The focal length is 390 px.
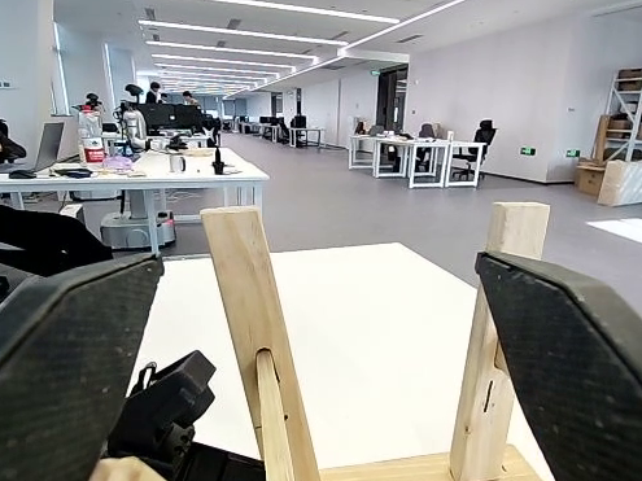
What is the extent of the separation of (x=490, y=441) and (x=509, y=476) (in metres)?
0.041

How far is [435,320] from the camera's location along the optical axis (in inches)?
24.22

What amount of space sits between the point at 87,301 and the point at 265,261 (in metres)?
0.146

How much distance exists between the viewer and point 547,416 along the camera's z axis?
0.244 feet

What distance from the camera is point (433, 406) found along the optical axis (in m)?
0.435

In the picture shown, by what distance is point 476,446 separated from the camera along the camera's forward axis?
12.45 inches

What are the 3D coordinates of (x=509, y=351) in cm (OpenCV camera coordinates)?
(4.1, 2.5, 8.8)

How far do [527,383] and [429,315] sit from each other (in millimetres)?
577

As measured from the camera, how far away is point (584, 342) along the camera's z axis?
0.210ft

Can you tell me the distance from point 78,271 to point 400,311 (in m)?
0.609

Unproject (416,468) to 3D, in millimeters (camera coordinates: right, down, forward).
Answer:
(81, 195, 338)

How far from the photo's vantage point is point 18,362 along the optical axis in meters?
0.056

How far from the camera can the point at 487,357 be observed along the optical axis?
298mm

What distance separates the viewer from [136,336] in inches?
3.41

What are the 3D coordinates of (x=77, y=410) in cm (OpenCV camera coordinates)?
(-4.3, 3.0, 6.8)

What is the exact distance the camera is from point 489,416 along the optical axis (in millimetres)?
311

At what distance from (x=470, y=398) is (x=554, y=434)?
0.261 m

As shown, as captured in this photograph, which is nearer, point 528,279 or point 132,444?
point 528,279
